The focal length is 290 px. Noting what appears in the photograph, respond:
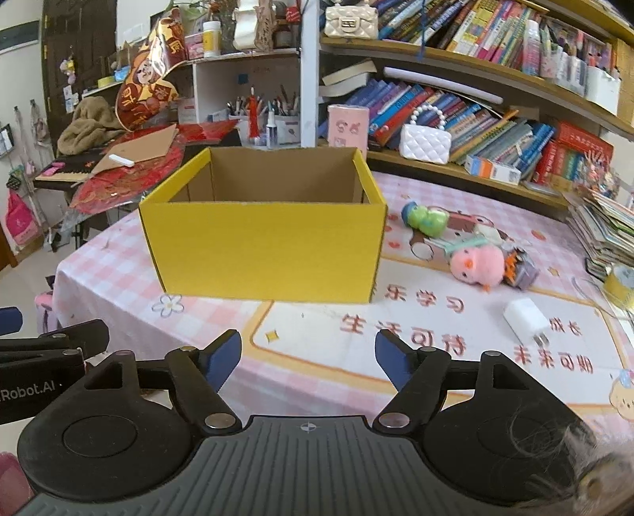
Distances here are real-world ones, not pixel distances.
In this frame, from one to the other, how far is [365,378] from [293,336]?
81mm

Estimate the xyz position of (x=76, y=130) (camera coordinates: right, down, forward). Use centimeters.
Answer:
(-94.4, -54.6, 85.0)

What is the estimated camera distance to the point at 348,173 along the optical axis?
0.432 metres

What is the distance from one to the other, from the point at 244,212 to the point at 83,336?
17.1cm

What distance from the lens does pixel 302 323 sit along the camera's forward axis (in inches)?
11.52

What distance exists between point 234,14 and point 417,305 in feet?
2.363

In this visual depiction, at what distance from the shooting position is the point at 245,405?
27.2 cm

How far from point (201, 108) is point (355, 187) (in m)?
0.703

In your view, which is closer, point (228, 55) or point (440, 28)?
point (440, 28)

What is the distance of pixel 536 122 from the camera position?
54.6 centimetres

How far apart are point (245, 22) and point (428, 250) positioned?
2.096 ft

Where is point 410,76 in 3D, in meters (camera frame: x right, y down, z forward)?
(0.248, -0.443, 0.571)

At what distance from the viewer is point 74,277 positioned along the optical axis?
33.7 centimetres

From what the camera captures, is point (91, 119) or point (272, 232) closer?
point (272, 232)

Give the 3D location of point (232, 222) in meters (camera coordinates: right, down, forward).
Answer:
(-0.067, -0.037, 0.259)

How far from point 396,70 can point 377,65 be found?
0.086m

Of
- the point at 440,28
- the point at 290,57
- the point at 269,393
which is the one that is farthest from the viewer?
the point at 290,57

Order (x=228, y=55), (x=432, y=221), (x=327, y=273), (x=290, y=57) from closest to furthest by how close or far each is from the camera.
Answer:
(x=327, y=273) < (x=432, y=221) < (x=228, y=55) < (x=290, y=57)

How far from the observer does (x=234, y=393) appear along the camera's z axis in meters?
0.270

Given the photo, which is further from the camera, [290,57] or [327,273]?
[290,57]

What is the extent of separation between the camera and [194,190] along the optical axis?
0.376 m

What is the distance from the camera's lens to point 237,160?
0.428 meters

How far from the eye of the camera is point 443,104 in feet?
1.971
